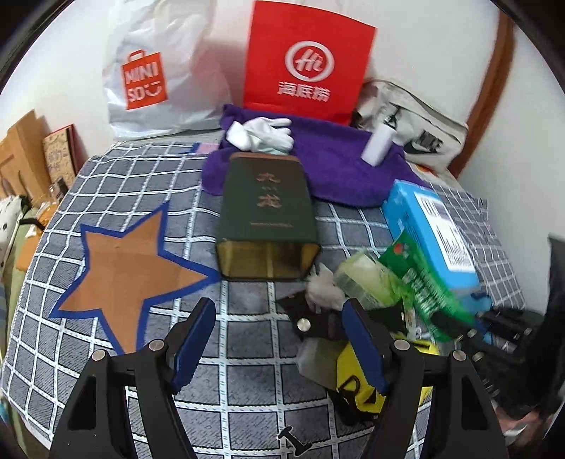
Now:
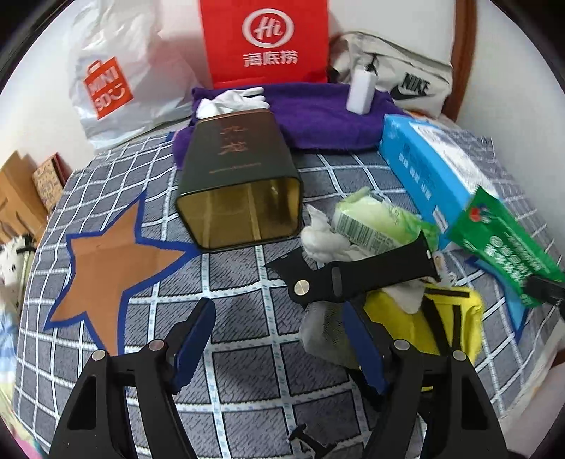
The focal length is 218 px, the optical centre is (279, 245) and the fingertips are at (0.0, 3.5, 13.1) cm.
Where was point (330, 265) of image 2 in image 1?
[328, 311]
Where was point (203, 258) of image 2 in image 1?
[223, 285]
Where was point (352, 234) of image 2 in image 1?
[348, 290]
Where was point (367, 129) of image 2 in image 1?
[377, 191]
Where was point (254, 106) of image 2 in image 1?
[281, 142]
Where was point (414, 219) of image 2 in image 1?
[397, 281]
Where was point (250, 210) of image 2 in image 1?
[267, 251]
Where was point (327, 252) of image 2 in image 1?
[326, 301]
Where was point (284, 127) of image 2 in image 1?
[308, 177]
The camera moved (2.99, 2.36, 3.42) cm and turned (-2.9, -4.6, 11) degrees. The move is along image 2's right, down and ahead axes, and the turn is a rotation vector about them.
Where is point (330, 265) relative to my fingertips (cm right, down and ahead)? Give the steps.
In image 1: (328, 311)
Lens distortion: too large to triangulate
Depth ≈ 13.1 cm
Right of the camera = (x - centre x) * depth / focal length = (330 - 279) * 13.1 / 218 = 3.1 cm
Down from the camera = (y - centre y) * depth / focal length = (265 - 245) * 13.1 / 218 = 1.2 cm
From the fingertips = (right, down, depth) - fingertips = (3.1, 1.2, 13.1) - (0.0, 3.5, 13.1) = (3.1, -2.3, 0.0) cm
Between the fingers? no
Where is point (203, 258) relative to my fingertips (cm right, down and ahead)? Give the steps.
In image 1: (223, 285)
Lens distortion: small
With the camera's turn undone = (223, 285) rotated by (2.9, 4.6, -11) degrees = (249, 281)
Shift in x = 249 - 203 = 46 px
Pixels from centre = 249 - 279 = -30 px
Depth = (focal length * move right - pixels from centre * move ahead) / shift = (218 * 2.99 - (-30) * 3.42) / 46 = (651.82 - (-102.6)) / 46 = 754.42 / 46 = 16.4 cm
Right of the camera ≈ -5.9 cm
Down from the camera ≈ 1.1 cm
From the fingertips = (right, down, depth) - fingertips = (-5.9, 1.1, 16.4) - (0.0, 3.5, 13.1) = (-5.9, -2.4, 3.3) cm
Between the fingers? no
